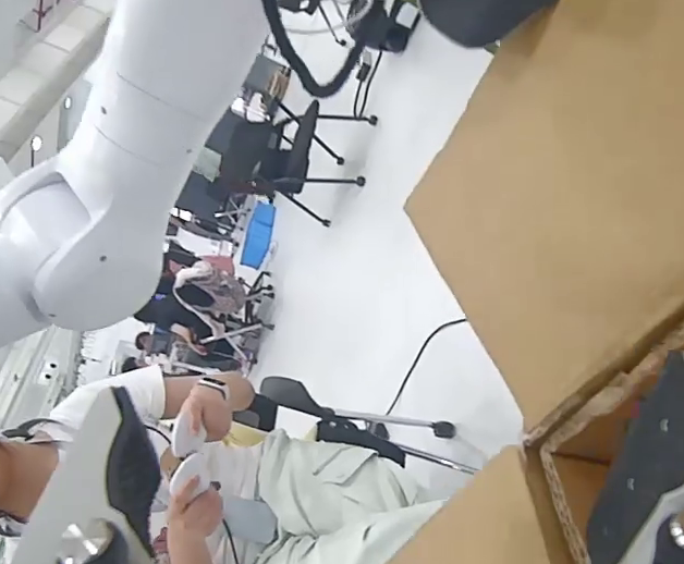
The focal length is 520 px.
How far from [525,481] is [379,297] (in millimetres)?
2326

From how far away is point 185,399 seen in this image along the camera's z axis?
1.02 meters

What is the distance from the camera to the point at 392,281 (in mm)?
2408

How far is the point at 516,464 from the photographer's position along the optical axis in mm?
167

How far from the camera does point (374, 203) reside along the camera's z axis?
118.05 inches

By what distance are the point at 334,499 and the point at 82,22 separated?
6.49 meters

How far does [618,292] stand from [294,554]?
75.0cm

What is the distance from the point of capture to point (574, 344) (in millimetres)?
161

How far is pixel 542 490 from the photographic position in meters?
0.16

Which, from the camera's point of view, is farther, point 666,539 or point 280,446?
point 280,446

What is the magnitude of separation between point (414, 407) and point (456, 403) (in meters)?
0.25

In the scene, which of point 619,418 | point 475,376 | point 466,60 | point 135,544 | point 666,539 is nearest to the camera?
point 666,539

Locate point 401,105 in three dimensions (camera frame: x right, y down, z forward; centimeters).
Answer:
(33.6, -101.1, 315.5)

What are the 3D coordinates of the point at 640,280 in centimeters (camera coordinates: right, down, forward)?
(8.6, -0.1, 14.3)

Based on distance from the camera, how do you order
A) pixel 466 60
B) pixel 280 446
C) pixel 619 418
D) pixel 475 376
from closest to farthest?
1. pixel 619 418
2. pixel 280 446
3. pixel 475 376
4. pixel 466 60

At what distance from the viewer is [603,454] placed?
0.16 m

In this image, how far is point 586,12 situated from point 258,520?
0.90 m

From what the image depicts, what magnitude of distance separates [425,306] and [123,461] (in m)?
1.96

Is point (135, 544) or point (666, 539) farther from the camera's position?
point (135, 544)

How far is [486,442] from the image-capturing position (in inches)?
53.22

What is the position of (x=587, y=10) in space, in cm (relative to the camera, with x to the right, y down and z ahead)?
(8.1, -9.1, 17.6)

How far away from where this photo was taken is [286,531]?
2.837ft
